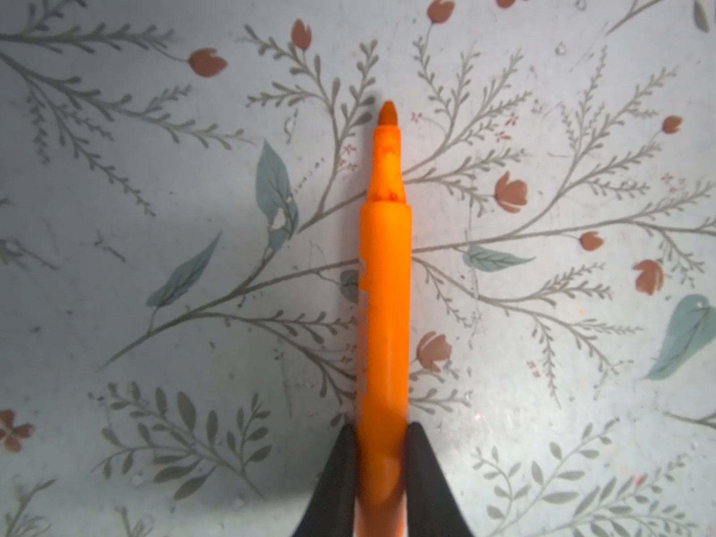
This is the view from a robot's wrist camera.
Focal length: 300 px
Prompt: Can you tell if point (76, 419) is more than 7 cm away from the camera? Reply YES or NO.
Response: YES

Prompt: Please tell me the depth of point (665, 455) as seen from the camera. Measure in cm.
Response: 10.0

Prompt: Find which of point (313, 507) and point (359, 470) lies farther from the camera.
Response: point (359, 470)

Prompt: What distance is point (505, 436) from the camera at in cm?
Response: 9.9

